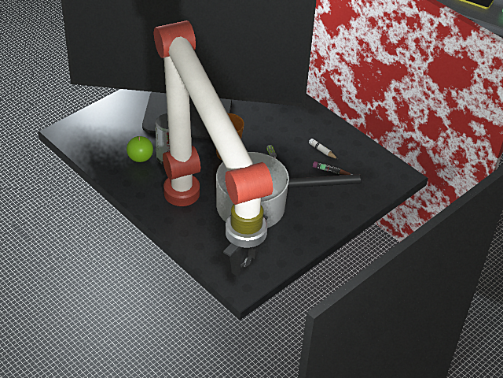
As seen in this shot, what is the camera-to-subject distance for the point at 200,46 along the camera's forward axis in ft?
7.75

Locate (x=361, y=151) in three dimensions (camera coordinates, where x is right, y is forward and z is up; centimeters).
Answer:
(28.0, 246.0, 9.5)

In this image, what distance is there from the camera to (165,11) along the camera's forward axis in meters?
2.30

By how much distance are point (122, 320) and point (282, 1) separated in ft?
3.78

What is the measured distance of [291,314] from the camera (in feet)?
9.63

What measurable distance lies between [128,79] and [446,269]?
92.5 centimetres

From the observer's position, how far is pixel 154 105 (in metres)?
2.53

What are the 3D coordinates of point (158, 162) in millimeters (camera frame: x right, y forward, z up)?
(-232, 2399, 66)

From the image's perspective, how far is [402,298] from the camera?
212.9cm

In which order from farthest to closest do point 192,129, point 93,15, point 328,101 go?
point 328,101
point 192,129
point 93,15

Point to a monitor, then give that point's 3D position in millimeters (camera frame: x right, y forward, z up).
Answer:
(227,49), at (-59, 2358, 342)

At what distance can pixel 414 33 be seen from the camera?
266.0 cm

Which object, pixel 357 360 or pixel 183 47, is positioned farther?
pixel 357 360

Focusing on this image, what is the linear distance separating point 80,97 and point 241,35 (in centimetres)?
142.1

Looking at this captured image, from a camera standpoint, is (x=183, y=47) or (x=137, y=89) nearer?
(x=183, y=47)

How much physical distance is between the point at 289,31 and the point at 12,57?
5.838ft

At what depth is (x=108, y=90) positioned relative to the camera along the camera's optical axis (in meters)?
3.64

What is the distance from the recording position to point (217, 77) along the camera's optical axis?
2424 mm
